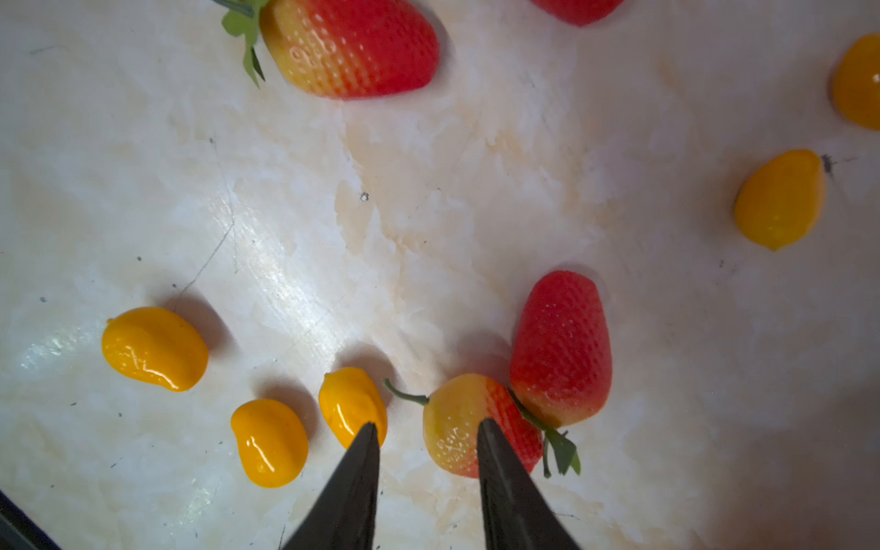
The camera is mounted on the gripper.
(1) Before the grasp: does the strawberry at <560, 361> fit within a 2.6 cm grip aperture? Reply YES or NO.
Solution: NO
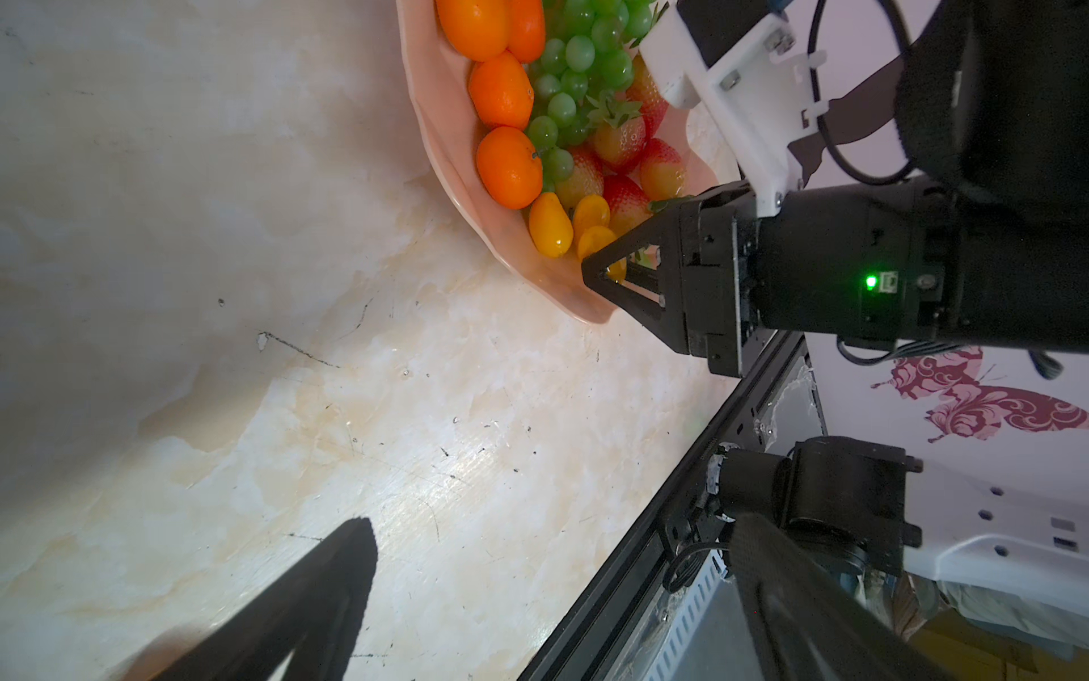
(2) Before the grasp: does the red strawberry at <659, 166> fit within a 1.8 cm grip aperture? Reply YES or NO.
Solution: NO
